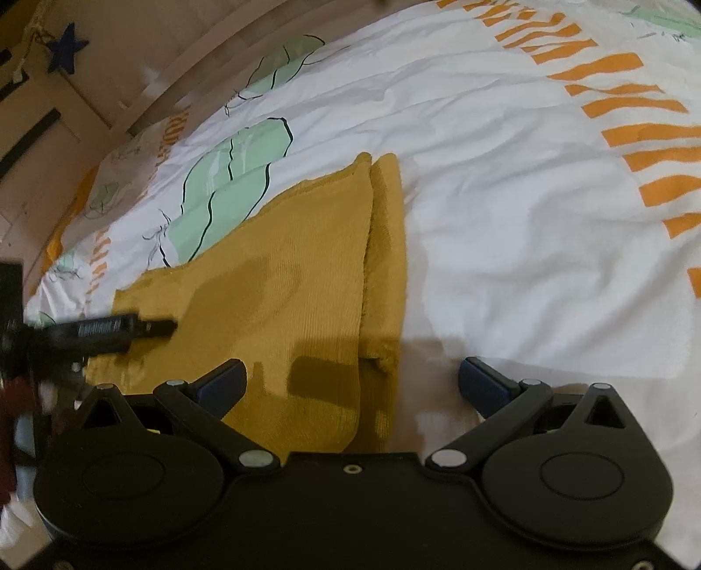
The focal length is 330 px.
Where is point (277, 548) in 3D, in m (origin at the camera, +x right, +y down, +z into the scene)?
(-0.011, 0.038, 0.035)

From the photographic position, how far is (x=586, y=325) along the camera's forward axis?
100mm

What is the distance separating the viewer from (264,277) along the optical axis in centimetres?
20.0

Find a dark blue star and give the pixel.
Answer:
(66, 52)

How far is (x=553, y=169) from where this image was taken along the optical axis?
0.143 m

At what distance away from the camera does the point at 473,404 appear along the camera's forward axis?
10.4 centimetres

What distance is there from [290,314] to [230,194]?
219 millimetres

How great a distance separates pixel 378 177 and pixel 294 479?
0.178 m

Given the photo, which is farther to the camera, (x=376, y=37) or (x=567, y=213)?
(x=376, y=37)

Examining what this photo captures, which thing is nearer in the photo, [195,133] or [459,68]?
[459,68]

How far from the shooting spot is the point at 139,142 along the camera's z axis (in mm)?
821

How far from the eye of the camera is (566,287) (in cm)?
11.3

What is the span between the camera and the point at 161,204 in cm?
45.7

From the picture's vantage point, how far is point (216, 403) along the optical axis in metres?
0.100

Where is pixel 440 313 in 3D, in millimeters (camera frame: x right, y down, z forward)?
(38, 11, 142)

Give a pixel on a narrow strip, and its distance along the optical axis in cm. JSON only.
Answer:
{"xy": [385, 263], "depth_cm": 16.0}

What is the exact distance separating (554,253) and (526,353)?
48 mm

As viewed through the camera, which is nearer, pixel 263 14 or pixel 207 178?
pixel 207 178

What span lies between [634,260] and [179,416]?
0.166 meters
